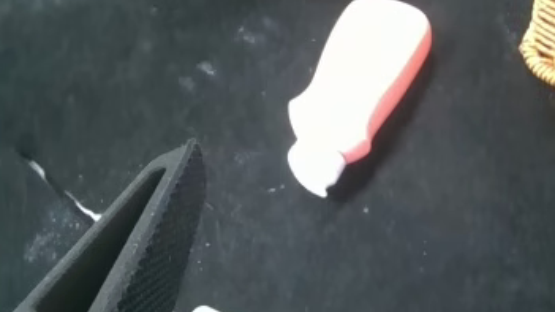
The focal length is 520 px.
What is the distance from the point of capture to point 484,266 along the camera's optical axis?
8.89 inches

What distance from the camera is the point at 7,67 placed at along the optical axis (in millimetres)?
409

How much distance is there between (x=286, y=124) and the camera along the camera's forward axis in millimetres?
304

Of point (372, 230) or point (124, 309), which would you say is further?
point (372, 230)

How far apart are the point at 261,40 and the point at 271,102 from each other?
0.05 meters

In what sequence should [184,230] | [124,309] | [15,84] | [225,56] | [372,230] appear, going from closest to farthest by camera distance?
[124,309] → [184,230] → [372,230] → [225,56] → [15,84]

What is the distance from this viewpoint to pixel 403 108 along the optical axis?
282 millimetres

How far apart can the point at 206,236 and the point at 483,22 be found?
200 millimetres

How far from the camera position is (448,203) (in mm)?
247

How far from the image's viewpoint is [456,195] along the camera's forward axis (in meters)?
0.25

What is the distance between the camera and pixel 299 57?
0.33m

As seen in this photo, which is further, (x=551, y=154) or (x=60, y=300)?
(x=551, y=154)

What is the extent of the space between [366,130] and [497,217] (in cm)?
7.8

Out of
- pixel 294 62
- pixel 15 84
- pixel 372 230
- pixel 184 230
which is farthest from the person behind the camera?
pixel 15 84

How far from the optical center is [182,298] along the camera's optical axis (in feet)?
0.89

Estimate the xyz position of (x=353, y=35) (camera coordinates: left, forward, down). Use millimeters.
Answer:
(-43, 285, -66)

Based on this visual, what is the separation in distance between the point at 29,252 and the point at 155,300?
0.826 ft

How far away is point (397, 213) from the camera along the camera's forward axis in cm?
25.4

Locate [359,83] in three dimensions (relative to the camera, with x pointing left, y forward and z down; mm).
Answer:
(-44, 270, -38)

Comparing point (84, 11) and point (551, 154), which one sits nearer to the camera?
point (551, 154)

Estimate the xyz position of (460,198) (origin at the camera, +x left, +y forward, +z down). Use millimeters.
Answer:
(-92, 246, 21)

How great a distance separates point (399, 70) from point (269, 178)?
9.2 centimetres

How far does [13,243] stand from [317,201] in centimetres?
18.7
